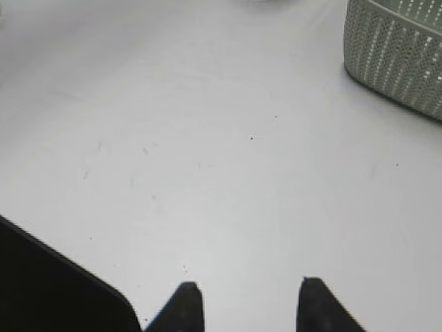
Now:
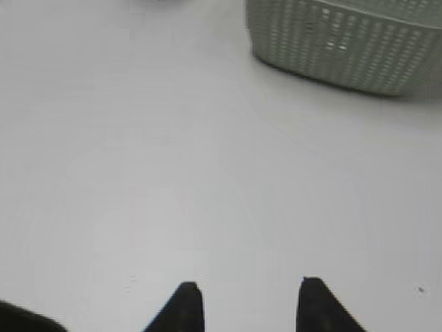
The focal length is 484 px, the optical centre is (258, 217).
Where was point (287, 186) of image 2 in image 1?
[356, 208]
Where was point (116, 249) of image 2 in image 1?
[179, 237]
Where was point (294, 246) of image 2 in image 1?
[353, 269]
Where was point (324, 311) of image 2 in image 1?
on the gripper
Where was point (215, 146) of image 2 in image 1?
[291, 155]
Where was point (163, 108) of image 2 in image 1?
[248, 109]
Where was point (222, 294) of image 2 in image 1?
[273, 302]
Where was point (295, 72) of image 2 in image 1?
[384, 96]
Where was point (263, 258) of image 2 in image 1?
[320, 274]
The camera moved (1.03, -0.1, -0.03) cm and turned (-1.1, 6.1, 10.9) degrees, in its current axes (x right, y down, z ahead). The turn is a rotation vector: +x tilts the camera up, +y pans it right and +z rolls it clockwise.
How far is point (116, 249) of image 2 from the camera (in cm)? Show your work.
In image 1: (179, 237)
Lens distortion: small
With the camera's turn undone = (179, 237) rotated by (1.1, -6.1, -10.9) degrees = (130, 248)
Disparity in x = 130 - 116 = 14 px
Pixels from centre = 130 - 258 = -128 px
Depth = (focal length · move right - pixels from centre · move ahead) / disparity = (484 · 1.03 - (-128) · (-0.03)) / 14 = (498.52 - 3.84) / 14 = 494.68 / 14 = 35.3 cm
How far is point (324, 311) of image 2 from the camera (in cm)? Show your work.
In image 1: it moves with the camera, so can't triangulate
Depth ≈ 10.0 cm
